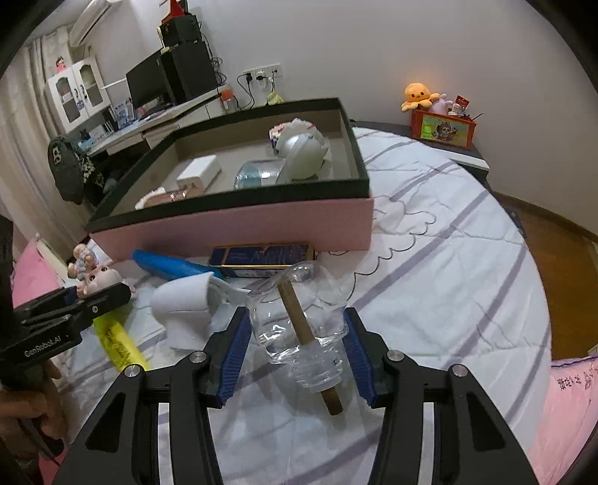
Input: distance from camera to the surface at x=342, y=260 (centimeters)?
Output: 16.0 centimeters
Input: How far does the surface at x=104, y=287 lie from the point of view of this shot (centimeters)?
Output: 13.4 centimeters
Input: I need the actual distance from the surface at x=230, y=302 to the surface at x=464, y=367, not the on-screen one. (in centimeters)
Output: 13.3 centimeters
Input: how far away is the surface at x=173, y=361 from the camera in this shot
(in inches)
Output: 5.1 inches
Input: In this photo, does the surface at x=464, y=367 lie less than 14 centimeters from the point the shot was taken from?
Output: Yes
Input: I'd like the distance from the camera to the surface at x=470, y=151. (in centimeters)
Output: 80.5 centimeters
